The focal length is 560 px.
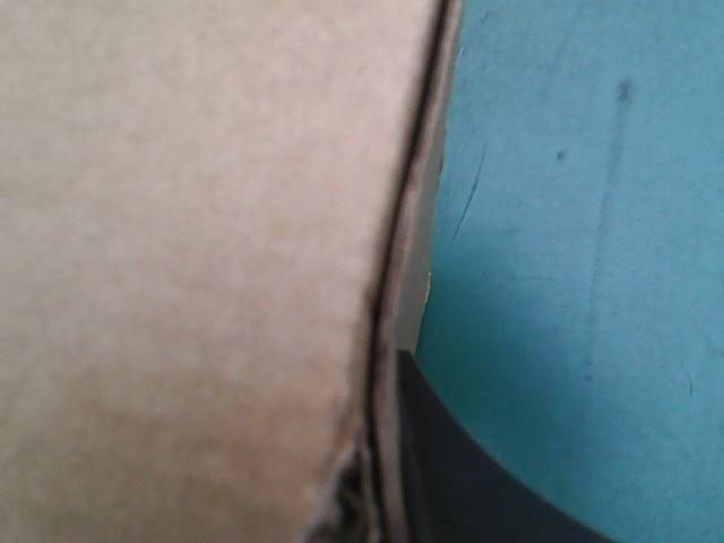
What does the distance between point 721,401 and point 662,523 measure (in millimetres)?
50

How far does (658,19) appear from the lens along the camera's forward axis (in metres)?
0.23

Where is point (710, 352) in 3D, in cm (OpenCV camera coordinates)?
(13.1, 4.0, 21.1)

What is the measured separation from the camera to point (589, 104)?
0.24m

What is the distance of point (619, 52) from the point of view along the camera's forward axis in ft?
0.78

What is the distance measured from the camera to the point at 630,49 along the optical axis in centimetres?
23.6

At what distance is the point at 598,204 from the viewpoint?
23.0 centimetres

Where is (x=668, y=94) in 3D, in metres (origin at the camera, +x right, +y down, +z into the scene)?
(0.125, -0.061, 0.229)

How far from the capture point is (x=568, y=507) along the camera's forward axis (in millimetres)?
216

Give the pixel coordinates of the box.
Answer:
(194, 260)

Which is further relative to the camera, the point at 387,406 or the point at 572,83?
the point at 572,83

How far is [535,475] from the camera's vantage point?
221mm

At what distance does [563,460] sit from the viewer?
0.22 meters

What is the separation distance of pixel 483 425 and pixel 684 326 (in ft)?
0.28

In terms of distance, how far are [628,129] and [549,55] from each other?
0.05m

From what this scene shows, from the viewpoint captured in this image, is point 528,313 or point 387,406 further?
point 528,313

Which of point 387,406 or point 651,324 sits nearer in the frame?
point 387,406

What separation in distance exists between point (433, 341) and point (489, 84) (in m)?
0.12
